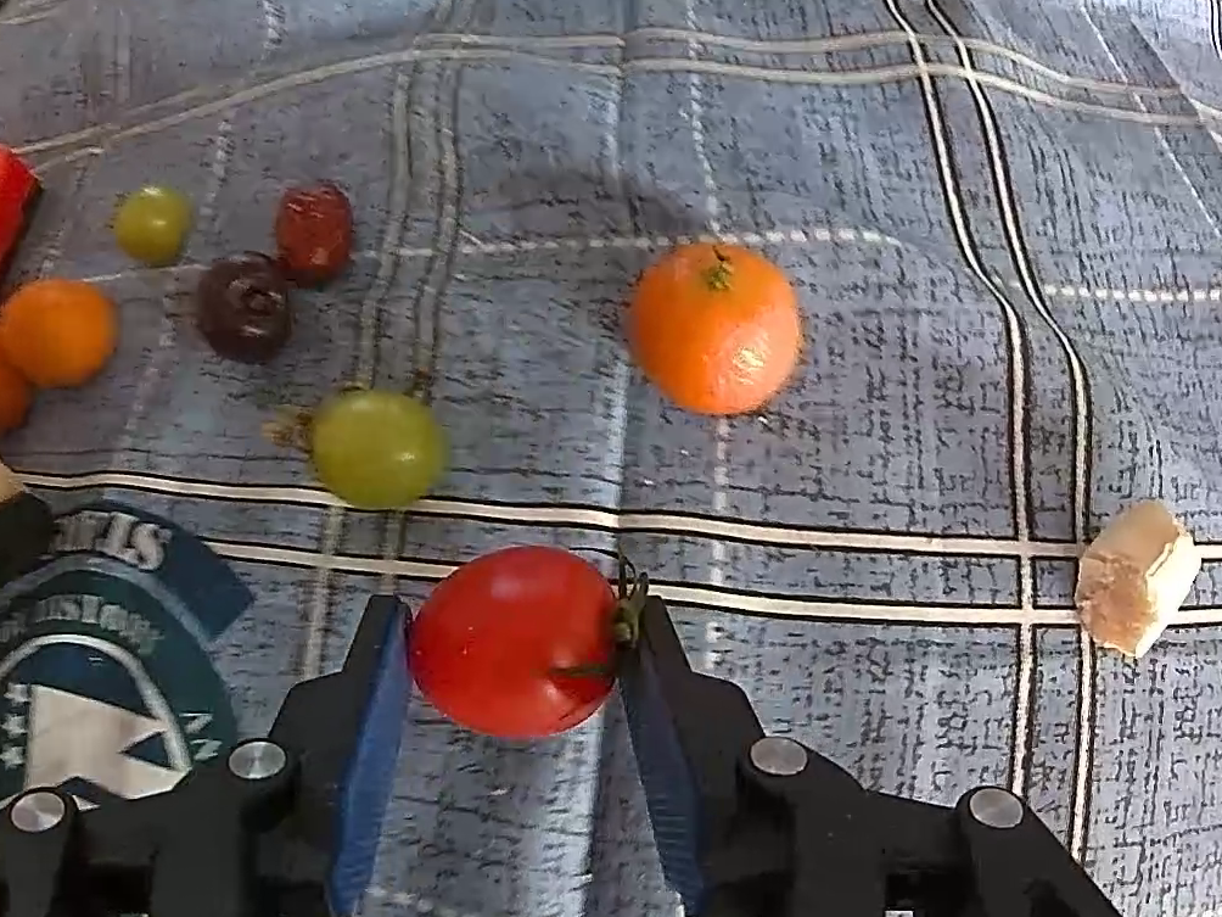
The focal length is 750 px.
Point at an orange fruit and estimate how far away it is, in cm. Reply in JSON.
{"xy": [710, 320], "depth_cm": 13.8}
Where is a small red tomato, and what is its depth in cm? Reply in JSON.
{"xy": [514, 644], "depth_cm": 10.4}
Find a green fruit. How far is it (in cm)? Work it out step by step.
Pixel: (379, 447)
Edge pixels: (312, 449), (446, 449)
Apparent span = 446 − 312 = 134 px
Actual span ≈ 2.9 cm
Depth = focal length × actual span / apparent span = 750 × 2.9 / 134 = 16.2 cm
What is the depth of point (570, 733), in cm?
13.9
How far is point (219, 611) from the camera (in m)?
0.17
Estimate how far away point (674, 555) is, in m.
0.15
